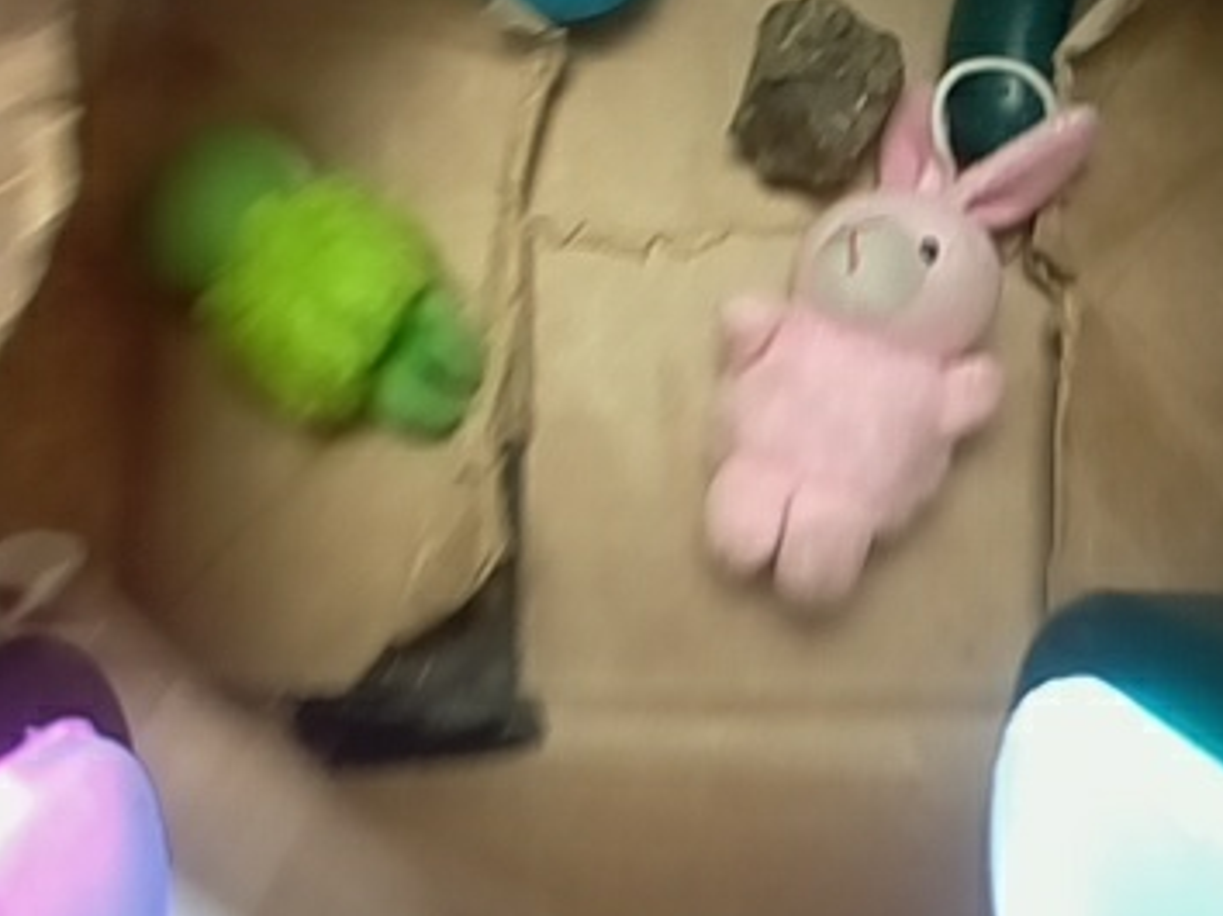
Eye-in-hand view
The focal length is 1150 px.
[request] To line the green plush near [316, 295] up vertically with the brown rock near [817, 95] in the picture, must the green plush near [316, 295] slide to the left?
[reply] no
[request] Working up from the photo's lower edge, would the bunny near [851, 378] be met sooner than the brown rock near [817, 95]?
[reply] yes
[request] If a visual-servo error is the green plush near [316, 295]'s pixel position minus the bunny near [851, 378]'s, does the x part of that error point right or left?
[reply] left
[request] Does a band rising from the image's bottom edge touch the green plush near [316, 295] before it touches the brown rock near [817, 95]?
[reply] yes
